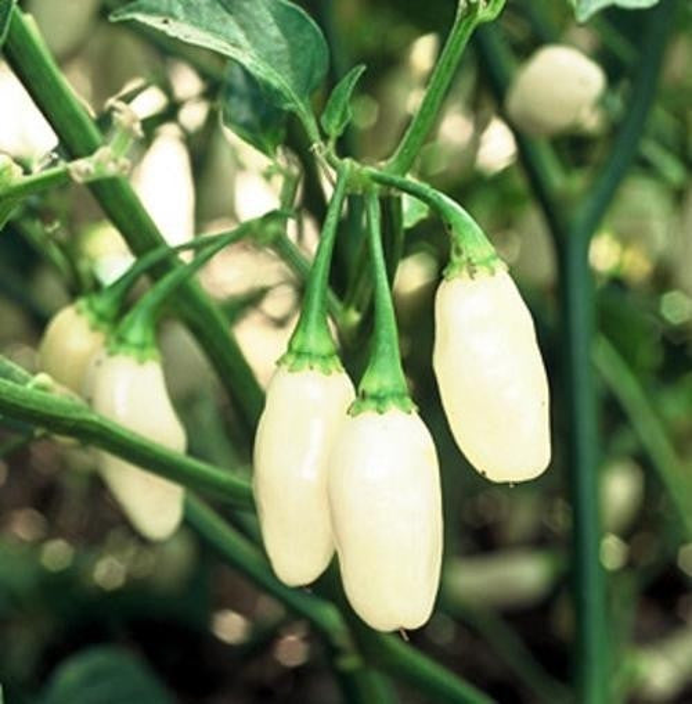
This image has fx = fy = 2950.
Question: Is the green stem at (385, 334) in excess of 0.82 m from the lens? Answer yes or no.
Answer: No

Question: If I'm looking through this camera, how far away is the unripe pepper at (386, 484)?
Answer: It's about 39.8 cm away.

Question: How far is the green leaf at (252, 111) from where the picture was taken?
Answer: Close to 45.0 cm.

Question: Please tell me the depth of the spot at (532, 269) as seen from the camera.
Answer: I'd say 67.3 cm.

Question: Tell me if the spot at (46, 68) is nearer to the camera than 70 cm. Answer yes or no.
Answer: Yes

